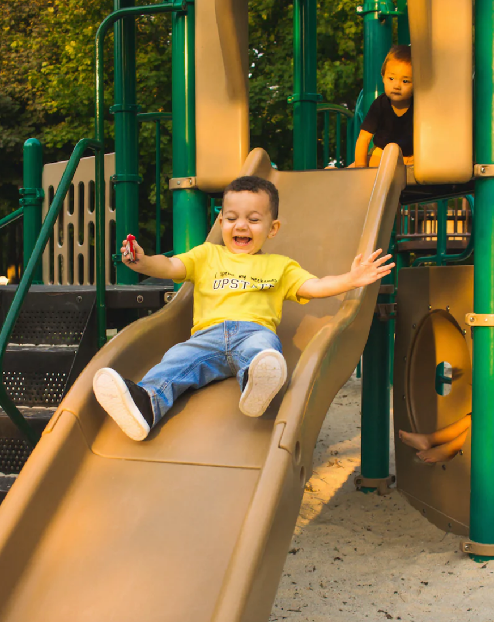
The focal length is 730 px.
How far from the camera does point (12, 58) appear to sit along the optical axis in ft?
53.2

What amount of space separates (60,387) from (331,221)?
5.26 feet

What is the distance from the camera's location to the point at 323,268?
141 inches

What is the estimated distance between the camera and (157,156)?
21.5 ft

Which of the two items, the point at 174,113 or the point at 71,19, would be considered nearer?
the point at 174,113

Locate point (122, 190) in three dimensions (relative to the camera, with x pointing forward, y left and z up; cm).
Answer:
(589, 100, 96)

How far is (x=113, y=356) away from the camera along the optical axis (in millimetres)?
2868

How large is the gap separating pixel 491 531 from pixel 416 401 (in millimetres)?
1109

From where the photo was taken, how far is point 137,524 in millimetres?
2385

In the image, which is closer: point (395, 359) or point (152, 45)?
point (395, 359)

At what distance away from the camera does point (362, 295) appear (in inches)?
122

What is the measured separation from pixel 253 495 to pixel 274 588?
293 millimetres

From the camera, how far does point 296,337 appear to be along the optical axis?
11.0 ft

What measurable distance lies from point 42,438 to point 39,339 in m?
1.42

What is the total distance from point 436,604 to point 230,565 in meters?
1.40

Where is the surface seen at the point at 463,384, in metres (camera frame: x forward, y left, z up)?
(4.14, -1.22, -0.42)

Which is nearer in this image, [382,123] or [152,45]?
[382,123]

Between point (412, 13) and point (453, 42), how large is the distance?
239 mm

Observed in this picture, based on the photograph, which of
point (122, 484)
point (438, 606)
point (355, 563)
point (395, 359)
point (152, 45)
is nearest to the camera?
point (122, 484)

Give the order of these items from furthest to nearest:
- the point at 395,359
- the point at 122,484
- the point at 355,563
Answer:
the point at 395,359 > the point at 355,563 > the point at 122,484

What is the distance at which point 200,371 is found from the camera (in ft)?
9.63

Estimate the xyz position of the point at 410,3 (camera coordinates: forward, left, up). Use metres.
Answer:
(3.34, -0.74, 1.40)

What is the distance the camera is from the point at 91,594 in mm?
2211
